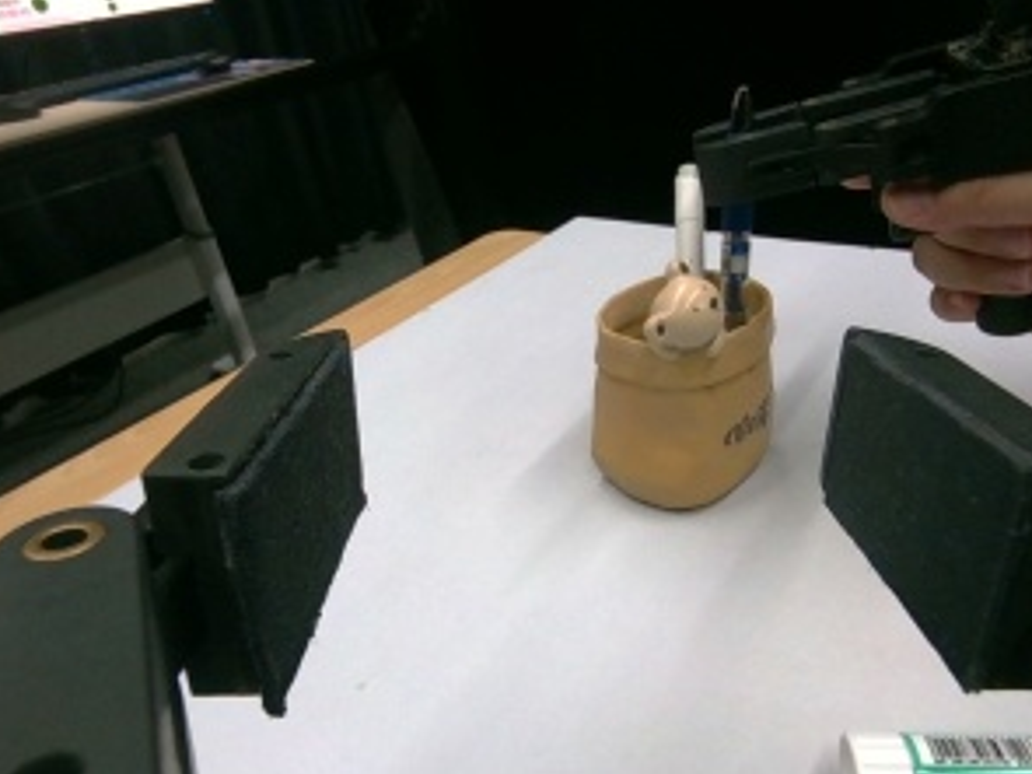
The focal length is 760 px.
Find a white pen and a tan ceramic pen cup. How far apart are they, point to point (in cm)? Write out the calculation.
White pen: pixel (687, 183), depth ≈ 29.7 cm
Tan ceramic pen cup: pixel (683, 408), depth ≈ 30.1 cm
Difference in the image plane ≈ 8.8 cm
Depth difference = 30.1 - 29.7 = 0.4 cm
Distance = √(difference in the image plane² + depth difference²) = √(8.8² + 0.4²) = 8.8 cm
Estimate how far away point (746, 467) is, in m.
0.327
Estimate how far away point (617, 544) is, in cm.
31.5
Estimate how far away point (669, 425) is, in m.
0.306
